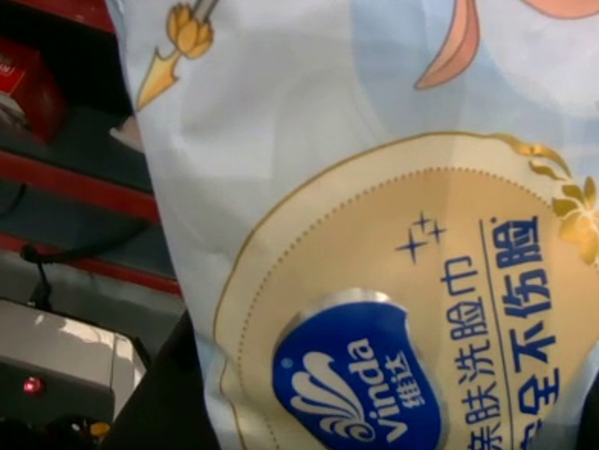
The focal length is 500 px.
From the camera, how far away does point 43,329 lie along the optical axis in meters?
1.075

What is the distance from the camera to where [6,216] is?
105.2 centimetres

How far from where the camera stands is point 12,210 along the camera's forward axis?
1.055 meters

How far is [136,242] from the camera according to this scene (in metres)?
1.066

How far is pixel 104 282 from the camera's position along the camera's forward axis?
1124 mm

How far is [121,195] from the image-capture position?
714 millimetres

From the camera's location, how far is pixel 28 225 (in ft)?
3.455
